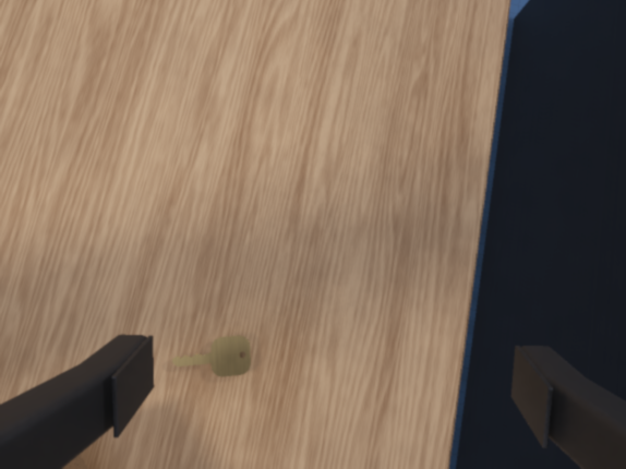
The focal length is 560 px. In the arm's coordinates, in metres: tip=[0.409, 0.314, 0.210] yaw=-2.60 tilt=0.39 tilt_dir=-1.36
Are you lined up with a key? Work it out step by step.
Key: at (223, 357)
Where the gripper would land: (289, 342)
Error right in the picture ≈ -0.041 m
Error up in the picture ≈ -0.010 m
Picture right, in the arm's axes = (cos(yaw), sin(yaw)) = (cos(-2.60), sin(-2.60)) = (-0.857, -0.516)
Picture up, in the arm's axes = (-sin(yaw), cos(yaw)) = (0.516, -0.857)
Move = error right × picture right + error up × picture up = -0.041 × (-0.857, -0.516) + (-0.010) × (0.516, -0.857) = (0.030, 0.030) m
New position = tip + move = (0.409, 0.314) + (0.030, 0.030) = (0.439, 0.344) m
Length of the move = √(0.030² + 0.030²) = 0.042 m
Lined up (within 0.02 m)? 0.042 ≥ 0.02, so no
